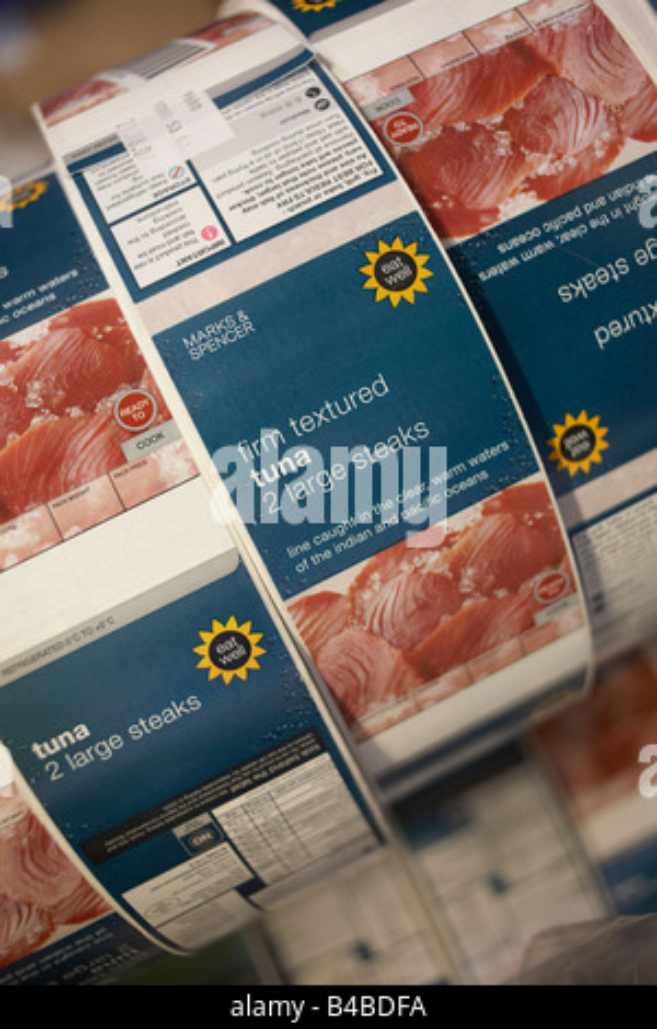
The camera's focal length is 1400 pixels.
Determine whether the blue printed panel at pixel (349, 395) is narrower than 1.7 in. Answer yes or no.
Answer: No.
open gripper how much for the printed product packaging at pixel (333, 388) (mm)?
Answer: The printed product packaging at pixel (333, 388): about 108 mm.
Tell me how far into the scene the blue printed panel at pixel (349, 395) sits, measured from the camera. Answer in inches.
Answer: Roughly 19.0 in from the viewpoint.
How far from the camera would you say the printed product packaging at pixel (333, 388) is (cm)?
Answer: About 48.1 cm.
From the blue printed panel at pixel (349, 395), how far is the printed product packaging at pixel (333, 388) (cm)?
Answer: approx 0.6 cm
